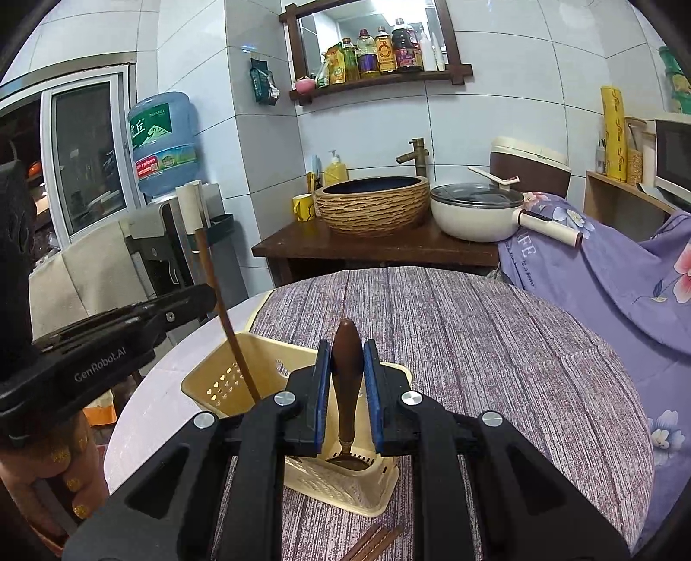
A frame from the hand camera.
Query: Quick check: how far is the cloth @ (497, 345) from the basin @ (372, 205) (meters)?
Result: The vector from the cloth @ (497, 345) to the basin @ (372, 205) has a length of 0.503 m.
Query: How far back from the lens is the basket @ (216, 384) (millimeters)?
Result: The camera sees the basket @ (216, 384) at a depth of 176 mm.
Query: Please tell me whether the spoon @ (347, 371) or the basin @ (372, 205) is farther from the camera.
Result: Seen from the camera, of the spoon @ (347, 371) and the basin @ (372, 205) the further one is the basin.
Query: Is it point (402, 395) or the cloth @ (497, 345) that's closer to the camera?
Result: Of point (402, 395) and the cloth @ (497, 345), the one in front from the camera's view is point (402, 395).
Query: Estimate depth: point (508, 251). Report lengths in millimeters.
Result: Point (508, 251) appears at a camera distance of 600 mm.
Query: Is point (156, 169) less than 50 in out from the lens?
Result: Yes.
